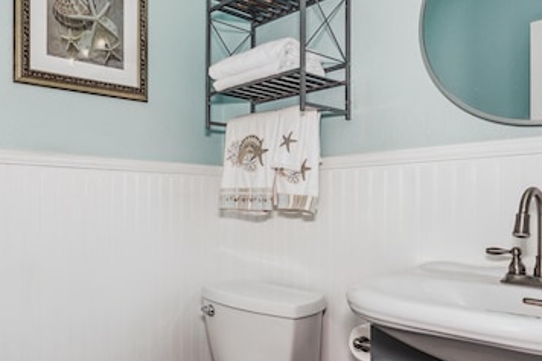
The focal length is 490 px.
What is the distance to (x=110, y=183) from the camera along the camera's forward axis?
1.66 m

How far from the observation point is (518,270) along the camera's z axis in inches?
45.5

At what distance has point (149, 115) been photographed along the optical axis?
5.93ft

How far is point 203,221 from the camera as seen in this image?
1.95 m

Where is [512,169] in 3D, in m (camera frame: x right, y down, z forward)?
(0.58, -0.02, 1.28)

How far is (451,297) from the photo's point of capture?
113 centimetres

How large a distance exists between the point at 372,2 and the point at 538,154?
69 centimetres

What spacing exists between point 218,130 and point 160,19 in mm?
488

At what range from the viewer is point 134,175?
5.68ft

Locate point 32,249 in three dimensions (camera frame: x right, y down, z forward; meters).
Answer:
(-0.75, 0.21, 1.46)

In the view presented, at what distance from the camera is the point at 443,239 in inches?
54.9

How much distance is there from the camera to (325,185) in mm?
1685

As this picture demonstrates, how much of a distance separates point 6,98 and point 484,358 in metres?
1.42

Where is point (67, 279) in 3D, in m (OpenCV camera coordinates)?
(-0.67, 0.33, 1.53)

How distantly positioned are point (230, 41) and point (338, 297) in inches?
43.8

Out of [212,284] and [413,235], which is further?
[212,284]

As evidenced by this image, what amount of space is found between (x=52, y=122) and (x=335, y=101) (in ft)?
3.08

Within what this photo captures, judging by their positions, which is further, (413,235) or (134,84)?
(134,84)

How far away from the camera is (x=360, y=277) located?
1.57 metres

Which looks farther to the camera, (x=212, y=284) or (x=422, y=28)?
(x=212, y=284)

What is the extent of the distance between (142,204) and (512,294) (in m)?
1.18
